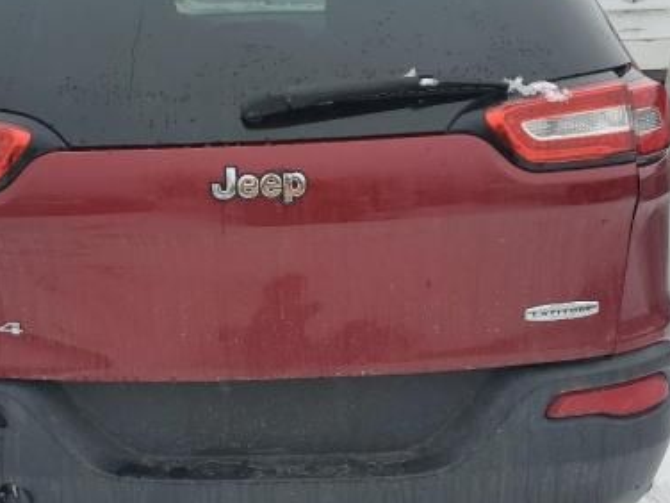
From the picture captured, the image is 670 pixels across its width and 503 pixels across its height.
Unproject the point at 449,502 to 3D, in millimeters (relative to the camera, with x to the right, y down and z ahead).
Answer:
(241, 531, 1900)

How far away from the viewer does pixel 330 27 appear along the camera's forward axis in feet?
6.06

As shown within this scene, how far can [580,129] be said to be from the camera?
181 cm

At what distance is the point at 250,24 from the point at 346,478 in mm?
999

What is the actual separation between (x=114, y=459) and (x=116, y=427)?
2.7 inches

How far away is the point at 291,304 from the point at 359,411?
303 mm

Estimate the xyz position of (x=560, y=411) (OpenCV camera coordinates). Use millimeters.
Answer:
(473, 336, 1904)

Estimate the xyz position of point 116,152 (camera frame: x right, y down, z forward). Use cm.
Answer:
(-44, -20, 169)

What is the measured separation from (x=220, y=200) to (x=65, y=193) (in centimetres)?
31

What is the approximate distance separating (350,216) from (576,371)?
1.98 feet

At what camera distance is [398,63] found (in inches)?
70.6

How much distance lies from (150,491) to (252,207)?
2.15 ft

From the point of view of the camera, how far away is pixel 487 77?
181 centimetres

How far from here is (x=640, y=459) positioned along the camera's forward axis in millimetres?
2003

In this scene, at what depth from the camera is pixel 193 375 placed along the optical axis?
5.95 feet

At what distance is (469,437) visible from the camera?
188 cm

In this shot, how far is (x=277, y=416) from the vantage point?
189 cm

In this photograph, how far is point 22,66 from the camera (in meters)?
1.77
